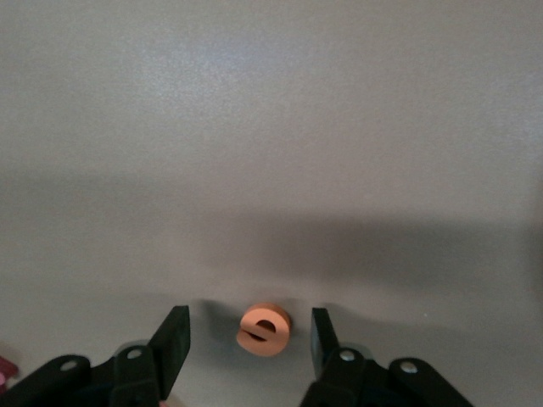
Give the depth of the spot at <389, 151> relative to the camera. ~153 mm
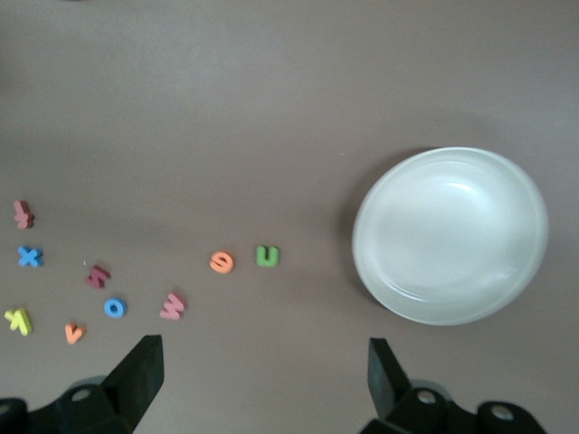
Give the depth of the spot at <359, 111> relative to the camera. ~373 mm
